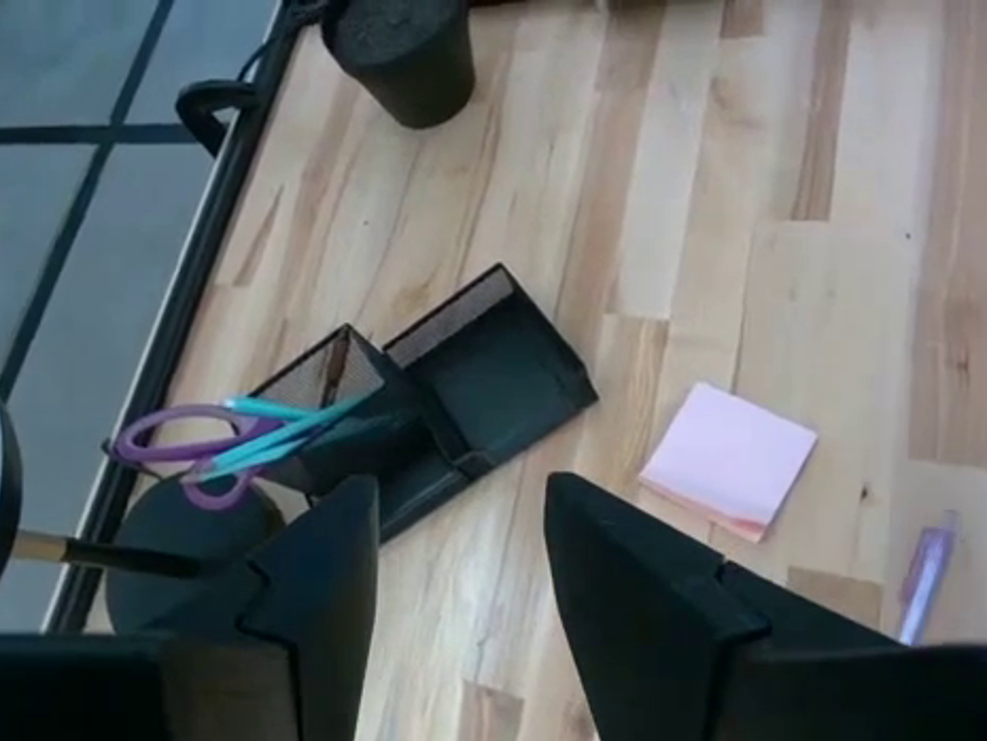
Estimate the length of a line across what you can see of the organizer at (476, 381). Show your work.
Physical size ≈ 21.4 cm
Opposite edges: (287, 485), (542, 315)
Apparent size = √((542 − 287)² + (485 − 315)²) = 306 px
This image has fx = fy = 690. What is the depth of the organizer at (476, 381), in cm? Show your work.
Depth = focal length × physical size ÷ apparent size = 690 × 21.4 ÷ 306 = 48.3 cm
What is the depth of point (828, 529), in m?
0.392
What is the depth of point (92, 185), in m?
2.072
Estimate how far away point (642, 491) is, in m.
0.437
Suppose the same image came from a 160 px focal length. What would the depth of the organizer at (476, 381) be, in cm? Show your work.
Depth = focal length × physical size ÷ apparent size = 160 × 21.4 ÷ 306 = 11.2 cm
